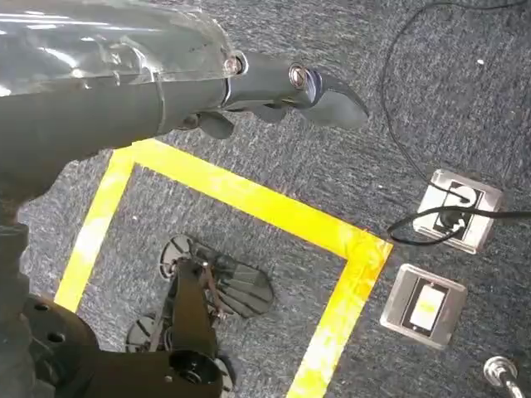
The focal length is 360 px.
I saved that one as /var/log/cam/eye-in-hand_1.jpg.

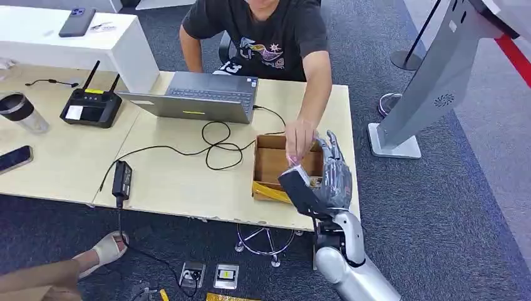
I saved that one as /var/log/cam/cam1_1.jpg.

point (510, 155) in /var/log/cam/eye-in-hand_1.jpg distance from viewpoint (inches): 24.7
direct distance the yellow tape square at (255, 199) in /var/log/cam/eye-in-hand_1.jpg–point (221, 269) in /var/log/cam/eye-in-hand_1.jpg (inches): 6.2
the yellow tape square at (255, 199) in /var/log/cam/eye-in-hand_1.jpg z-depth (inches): 28.6
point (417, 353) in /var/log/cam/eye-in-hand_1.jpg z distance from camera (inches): 25.8
